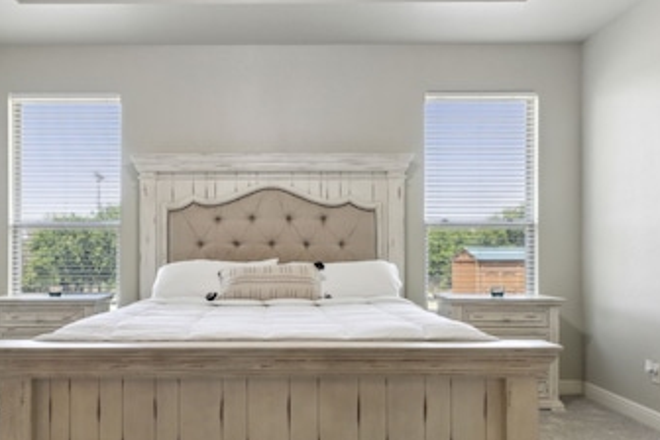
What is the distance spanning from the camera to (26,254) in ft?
14.8

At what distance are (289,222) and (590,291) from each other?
7.22 ft

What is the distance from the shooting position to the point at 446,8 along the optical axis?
411cm

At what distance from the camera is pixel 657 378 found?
392cm

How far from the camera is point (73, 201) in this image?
15.0 ft

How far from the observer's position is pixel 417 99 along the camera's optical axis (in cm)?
482

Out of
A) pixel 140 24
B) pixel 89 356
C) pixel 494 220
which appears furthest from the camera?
pixel 494 220

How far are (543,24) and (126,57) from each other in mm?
2912

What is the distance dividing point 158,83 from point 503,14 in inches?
94.6

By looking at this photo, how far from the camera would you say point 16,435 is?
2.01m

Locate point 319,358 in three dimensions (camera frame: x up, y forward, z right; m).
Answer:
(-0.47, 2.14, -0.04)

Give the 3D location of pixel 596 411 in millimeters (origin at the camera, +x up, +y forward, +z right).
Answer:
(-1238, 4275, 1685)

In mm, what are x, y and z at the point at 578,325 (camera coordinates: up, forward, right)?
(-773, 4851, 1779)

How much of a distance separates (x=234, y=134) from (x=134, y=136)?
74cm

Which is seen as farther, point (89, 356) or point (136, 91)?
point (136, 91)

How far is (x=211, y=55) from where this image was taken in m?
4.63

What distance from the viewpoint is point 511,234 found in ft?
16.2

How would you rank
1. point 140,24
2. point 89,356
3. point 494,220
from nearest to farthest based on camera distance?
point 89,356
point 140,24
point 494,220

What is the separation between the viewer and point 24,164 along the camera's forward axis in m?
4.55

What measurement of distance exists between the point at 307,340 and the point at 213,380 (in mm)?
358

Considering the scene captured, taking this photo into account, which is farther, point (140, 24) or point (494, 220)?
point (494, 220)

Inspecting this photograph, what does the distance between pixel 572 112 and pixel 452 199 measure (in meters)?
1.07

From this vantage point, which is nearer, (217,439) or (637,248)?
(217,439)
